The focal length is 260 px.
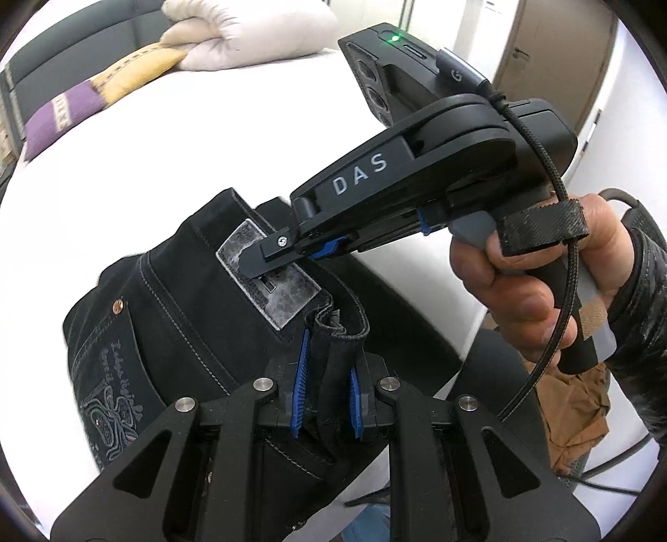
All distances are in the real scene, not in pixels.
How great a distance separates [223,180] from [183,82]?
0.778m

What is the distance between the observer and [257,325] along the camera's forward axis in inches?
6.10

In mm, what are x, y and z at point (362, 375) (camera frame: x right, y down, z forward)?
(13, 35, 87)

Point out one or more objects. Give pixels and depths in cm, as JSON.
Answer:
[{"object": "white bed", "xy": [187, 138], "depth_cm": 43.4}]

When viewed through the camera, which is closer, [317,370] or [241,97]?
[317,370]

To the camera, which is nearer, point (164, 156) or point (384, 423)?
point (384, 423)

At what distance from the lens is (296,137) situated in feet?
1.462

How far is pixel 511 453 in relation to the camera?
0.144 feet

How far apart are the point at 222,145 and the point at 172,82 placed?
721 millimetres

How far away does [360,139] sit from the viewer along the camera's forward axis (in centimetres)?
46.1

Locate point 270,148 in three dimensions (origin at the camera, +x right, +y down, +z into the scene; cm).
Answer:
(-10.1, -22.7, 41.8)

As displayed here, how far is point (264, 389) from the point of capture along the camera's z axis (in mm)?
77

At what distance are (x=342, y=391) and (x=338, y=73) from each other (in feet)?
3.397

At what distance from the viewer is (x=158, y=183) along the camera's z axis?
0.351 metres

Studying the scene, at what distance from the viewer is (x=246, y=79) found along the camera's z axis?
2.171ft

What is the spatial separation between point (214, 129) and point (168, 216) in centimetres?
26.9

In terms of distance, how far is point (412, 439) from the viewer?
0.054 m
